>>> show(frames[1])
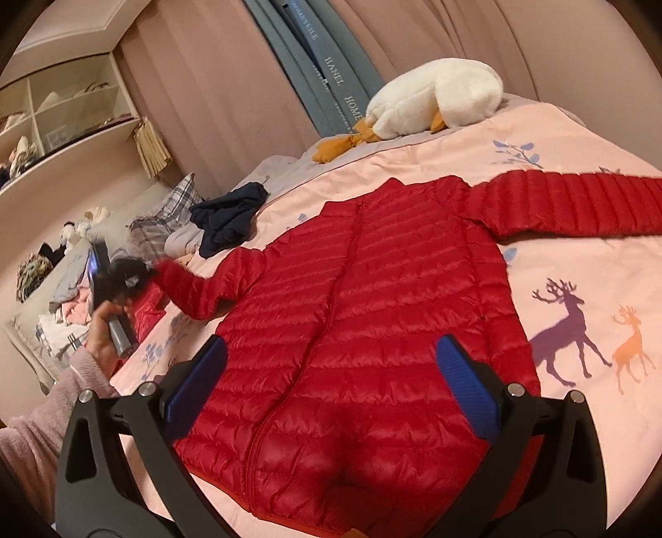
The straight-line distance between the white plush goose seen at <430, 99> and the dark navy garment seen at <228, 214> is 74.2 centimeters.
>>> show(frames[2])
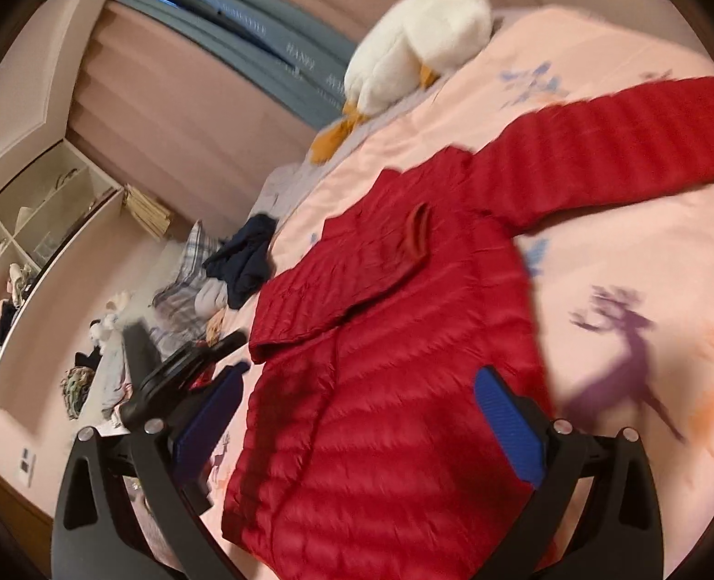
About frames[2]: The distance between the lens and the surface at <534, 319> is 16.6 centimeters.
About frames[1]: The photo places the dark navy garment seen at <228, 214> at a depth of 79.5 centimeters.
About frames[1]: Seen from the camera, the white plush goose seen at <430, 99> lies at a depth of 59.4 centimeters.
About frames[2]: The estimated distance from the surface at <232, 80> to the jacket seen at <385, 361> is 144.6 centimeters.
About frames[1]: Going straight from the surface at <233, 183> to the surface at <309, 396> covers 165.7 centimeters.
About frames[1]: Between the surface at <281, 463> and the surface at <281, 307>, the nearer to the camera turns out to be the surface at <281, 463>.
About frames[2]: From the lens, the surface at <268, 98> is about 107.3 centimeters away.
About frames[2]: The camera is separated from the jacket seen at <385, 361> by 22.9 centimeters.
